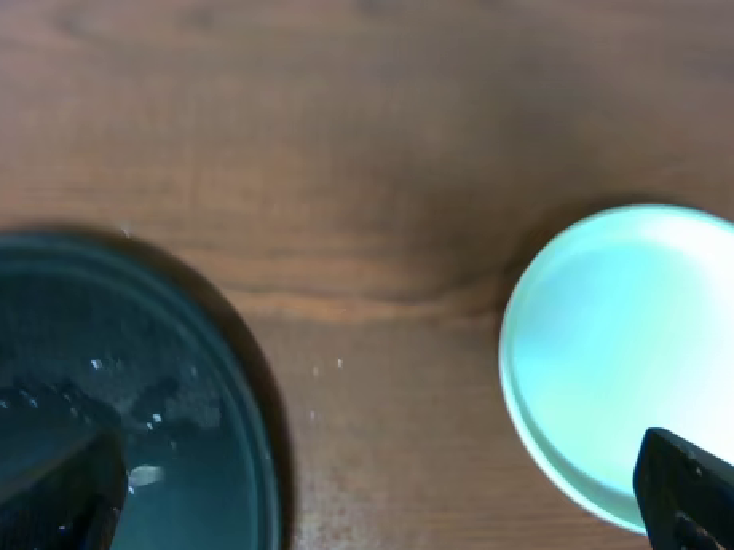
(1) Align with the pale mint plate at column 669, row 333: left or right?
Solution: right
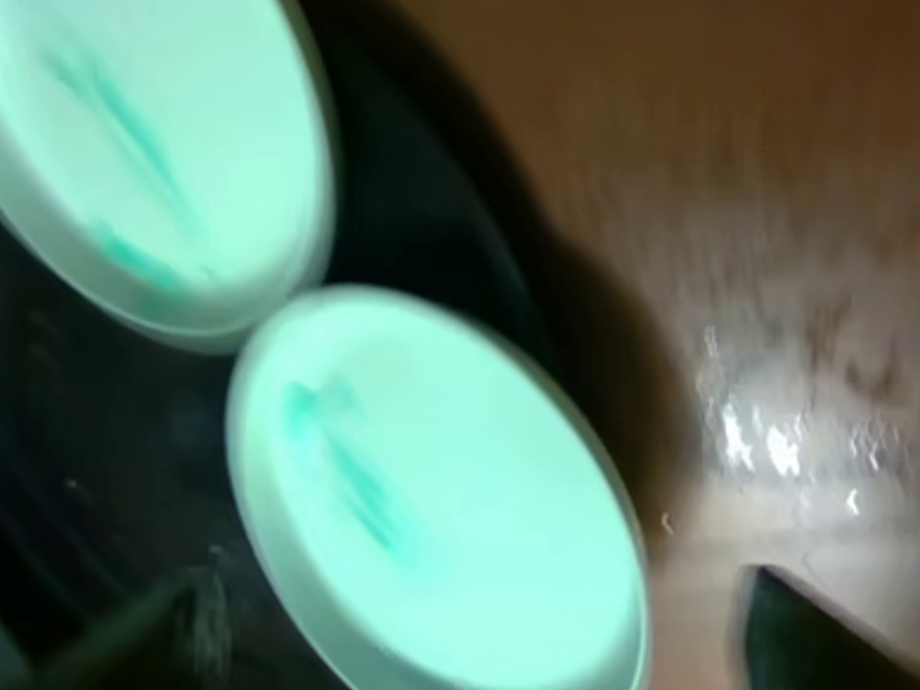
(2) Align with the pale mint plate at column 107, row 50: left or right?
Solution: left
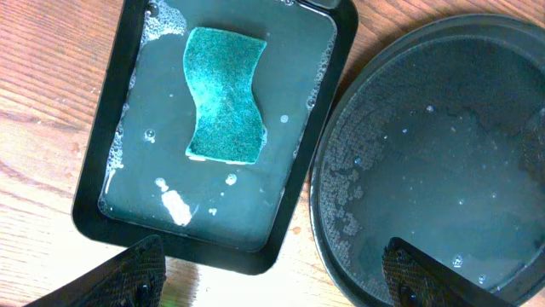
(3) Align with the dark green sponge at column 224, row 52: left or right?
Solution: left
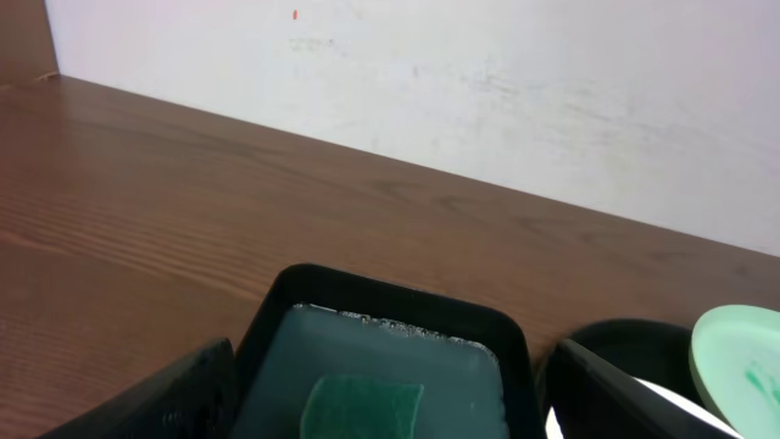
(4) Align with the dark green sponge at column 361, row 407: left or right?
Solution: left
